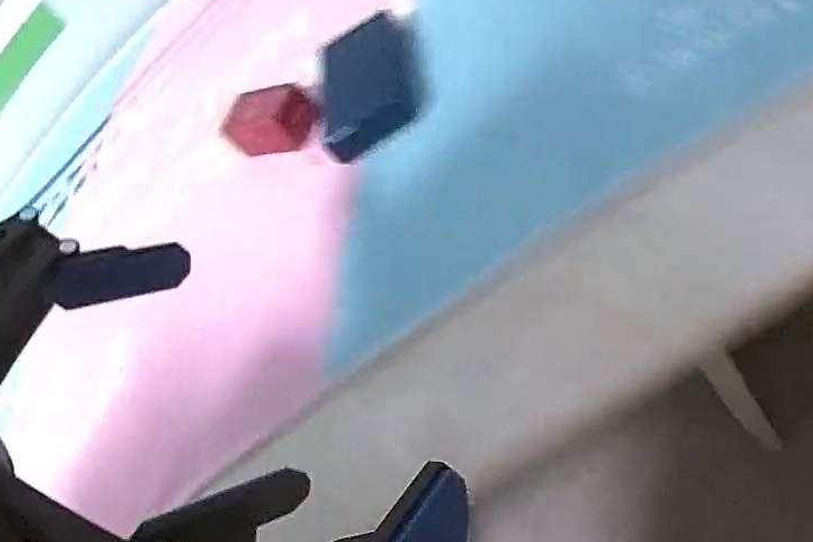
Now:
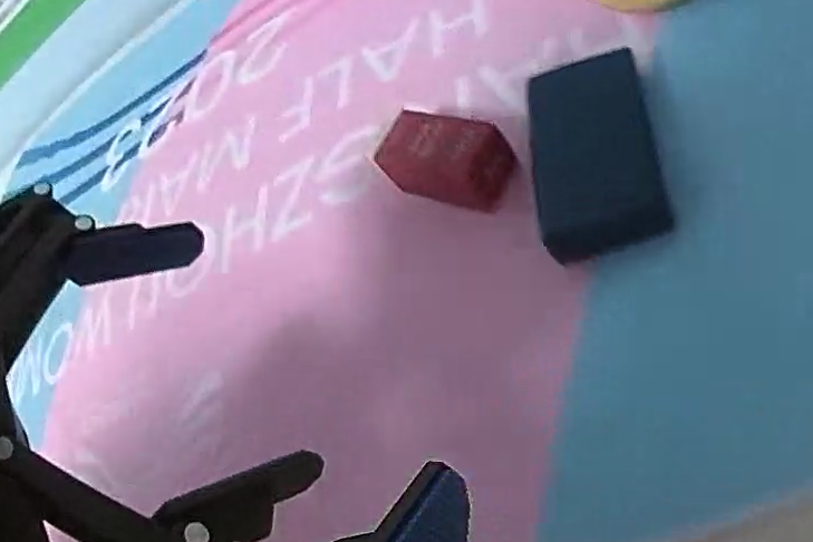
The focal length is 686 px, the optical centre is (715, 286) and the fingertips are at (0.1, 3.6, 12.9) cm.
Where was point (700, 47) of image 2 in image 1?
out of view
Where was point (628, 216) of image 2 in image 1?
[380, 111]
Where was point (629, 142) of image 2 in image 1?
[382, 65]
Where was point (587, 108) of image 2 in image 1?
[357, 53]
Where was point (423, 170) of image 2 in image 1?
[252, 127]
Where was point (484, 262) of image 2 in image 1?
[298, 181]
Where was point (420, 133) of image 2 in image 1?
[248, 105]
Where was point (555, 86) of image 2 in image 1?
[340, 47]
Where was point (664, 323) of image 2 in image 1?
[410, 179]
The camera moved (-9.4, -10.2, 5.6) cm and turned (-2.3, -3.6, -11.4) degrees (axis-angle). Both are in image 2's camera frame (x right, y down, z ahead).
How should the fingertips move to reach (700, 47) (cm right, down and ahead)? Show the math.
Same point in image 1: out of view, so can't triangulate
Depth ~ 30.7 cm
Right of the camera ~ -0.7 cm
Down from the camera ~ -11.2 cm
From the fingertips = (right, down, depth) - fingertips = (-0.7, -11.2, 30.7) - (0.1, 3.6, 12.9) = (-0.8, -14.8, 17.8) cm
Is that point where the fingertips would close? no
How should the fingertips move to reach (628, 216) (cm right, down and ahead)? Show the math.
Same point in image 1: (380, 111)
Lens distortion: too large to triangulate
Depth ~ 25.2 cm
Right of the camera = (x - centre x) * depth / focal length = (628 - 715) * 25.2 / 686 = -3.2 cm
Down from the camera = (y - centre y) * depth / focal length = (216 - 286) * 25.2 / 686 = -2.6 cm
From the fingertips = (right, down, depth) - fingertips = (-3.2, -2.6, 25.2) - (0.1, 3.6, 12.9) = (-3.3, -6.2, 12.3) cm
Is that point where the fingertips would close? no
